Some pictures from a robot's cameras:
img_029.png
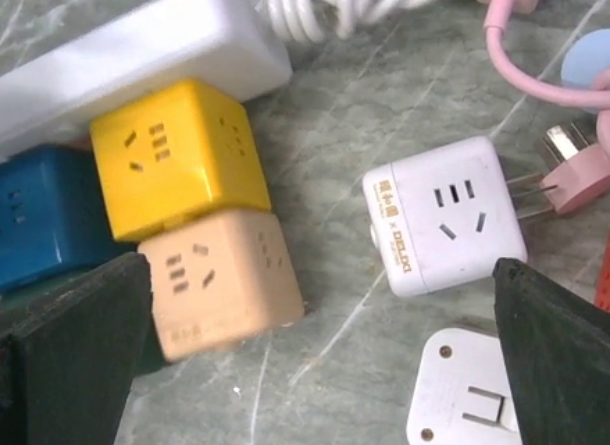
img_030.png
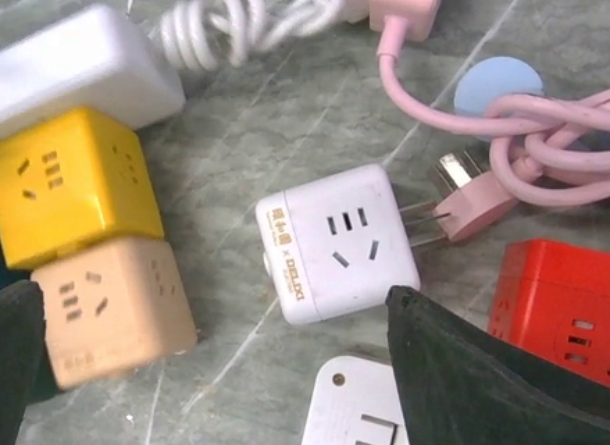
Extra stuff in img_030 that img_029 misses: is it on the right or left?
right
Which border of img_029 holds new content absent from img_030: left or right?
left
